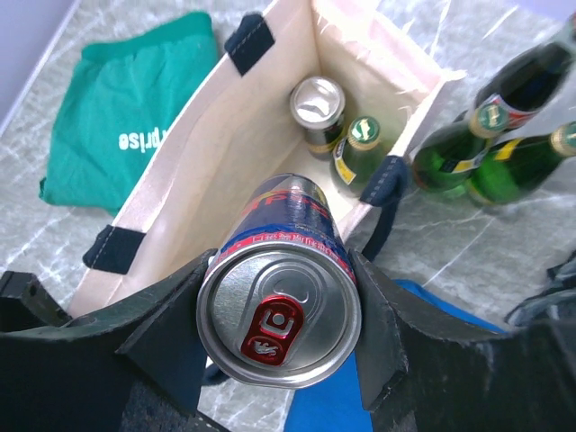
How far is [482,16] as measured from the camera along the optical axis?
50.0 centimetres

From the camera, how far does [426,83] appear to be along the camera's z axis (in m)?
0.253

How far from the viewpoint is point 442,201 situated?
47.4 centimetres

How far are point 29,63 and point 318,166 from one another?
0.531m

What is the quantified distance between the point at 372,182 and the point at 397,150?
0.091ft

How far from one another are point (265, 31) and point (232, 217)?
0.263 metres

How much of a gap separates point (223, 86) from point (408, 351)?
0.279 meters

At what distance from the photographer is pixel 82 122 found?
0.500 meters

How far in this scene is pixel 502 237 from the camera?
0.459m

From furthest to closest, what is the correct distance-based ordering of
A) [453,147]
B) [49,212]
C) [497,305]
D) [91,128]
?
[49,212] > [91,128] > [497,305] > [453,147]

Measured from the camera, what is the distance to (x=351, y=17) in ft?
0.865

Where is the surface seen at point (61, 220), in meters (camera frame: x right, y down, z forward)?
(-0.356, 0.011, 0.535)

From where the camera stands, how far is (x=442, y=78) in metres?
0.228

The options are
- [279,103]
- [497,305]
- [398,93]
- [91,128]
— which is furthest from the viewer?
[91,128]

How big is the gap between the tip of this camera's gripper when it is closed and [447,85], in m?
0.169

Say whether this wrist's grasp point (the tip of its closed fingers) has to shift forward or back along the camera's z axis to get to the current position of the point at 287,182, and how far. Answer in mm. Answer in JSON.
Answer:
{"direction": "forward", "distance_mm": 35}

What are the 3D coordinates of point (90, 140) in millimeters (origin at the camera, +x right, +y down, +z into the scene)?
(-286, -102, 491)

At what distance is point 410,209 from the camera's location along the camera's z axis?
0.477 m

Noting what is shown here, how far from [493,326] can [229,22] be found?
57.0 cm

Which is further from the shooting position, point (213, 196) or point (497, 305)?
point (497, 305)

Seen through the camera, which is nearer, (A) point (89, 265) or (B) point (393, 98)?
(A) point (89, 265)

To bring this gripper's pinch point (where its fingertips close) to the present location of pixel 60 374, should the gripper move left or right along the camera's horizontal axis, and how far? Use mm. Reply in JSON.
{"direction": "left", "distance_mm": 30}

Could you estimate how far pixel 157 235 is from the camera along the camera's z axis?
0.320m

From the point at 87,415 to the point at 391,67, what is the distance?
28.2 centimetres

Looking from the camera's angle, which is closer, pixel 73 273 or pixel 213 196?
pixel 213 196

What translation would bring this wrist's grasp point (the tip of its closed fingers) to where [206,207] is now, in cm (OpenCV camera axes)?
(-9.5, -2.6, 25.2)

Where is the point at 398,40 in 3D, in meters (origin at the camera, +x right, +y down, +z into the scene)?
(0.073, -0.122, 0.247)
